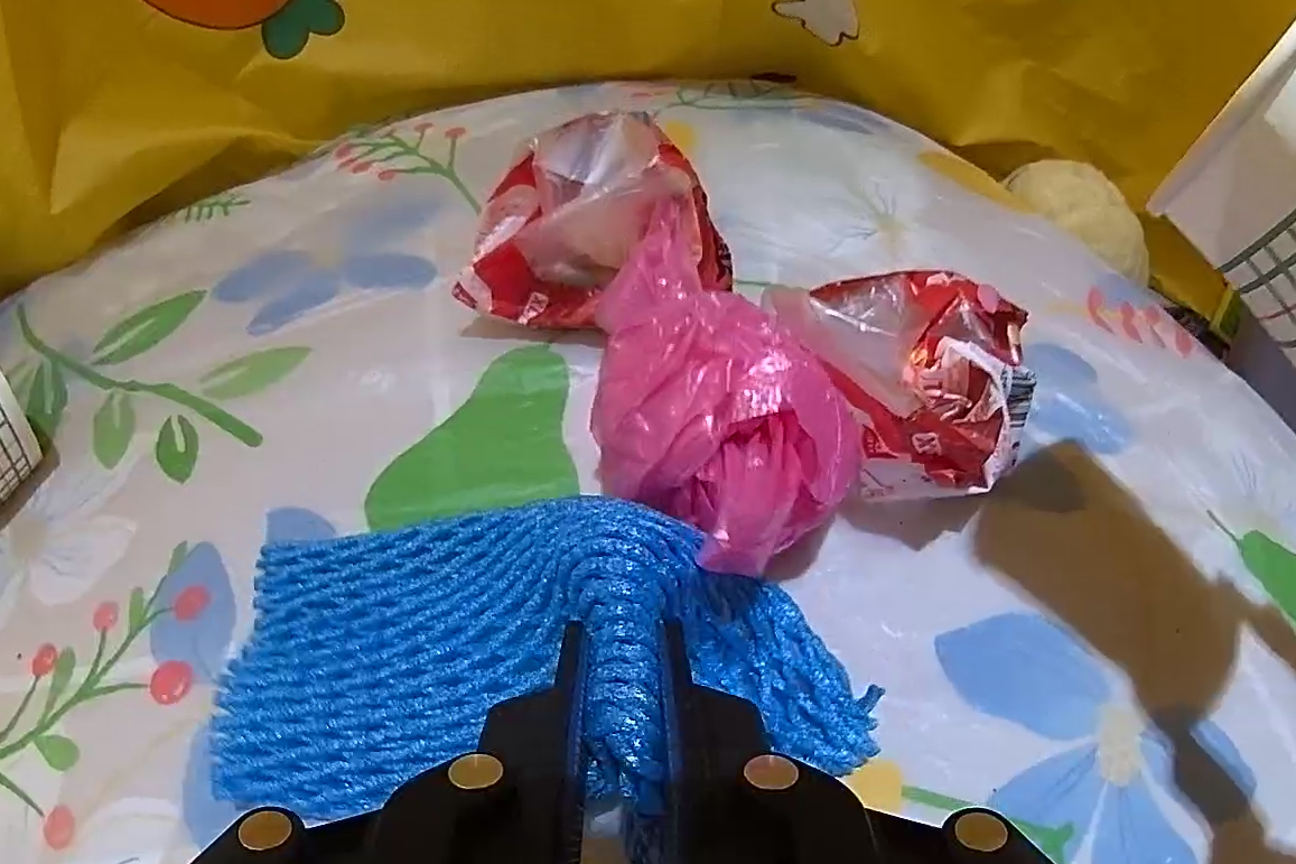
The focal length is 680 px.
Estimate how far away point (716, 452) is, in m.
0.136
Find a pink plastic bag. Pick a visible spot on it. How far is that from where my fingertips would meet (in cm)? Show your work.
Where the fingertips would meet: at (620, 654), depth ≈ 13.1 cm
Pink plastic bag: at (720, 423), depth ≈ 13.5 cm
Forward = object depth - fingertip depth = 13.5 - 13.1 = 0.4 cm
Right of the fingertips ≈ 2.0 cm
Down from the fingertips ≈ -4.5 cm
Total distance = √(forward² + right² + down²) = √(0.4² + 2.0² + (-4.5)²) = 4.9 cm
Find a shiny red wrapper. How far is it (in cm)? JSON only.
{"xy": [920, 351], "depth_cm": 16.2}
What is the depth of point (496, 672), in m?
0.128
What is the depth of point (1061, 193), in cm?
35.3
